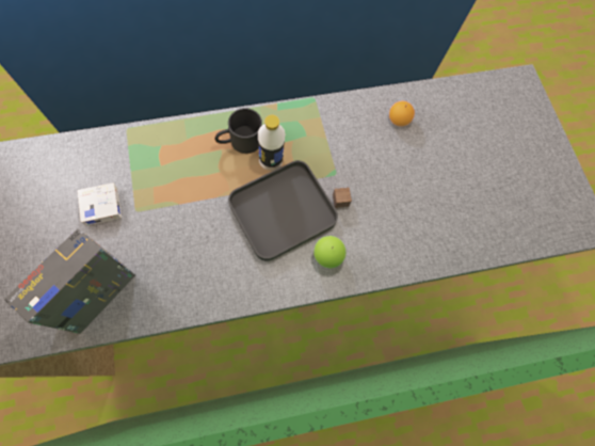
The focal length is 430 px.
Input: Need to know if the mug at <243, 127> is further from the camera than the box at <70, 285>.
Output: yes
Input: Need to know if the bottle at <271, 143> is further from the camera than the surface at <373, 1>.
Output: no
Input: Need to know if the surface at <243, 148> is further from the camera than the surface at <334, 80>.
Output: no
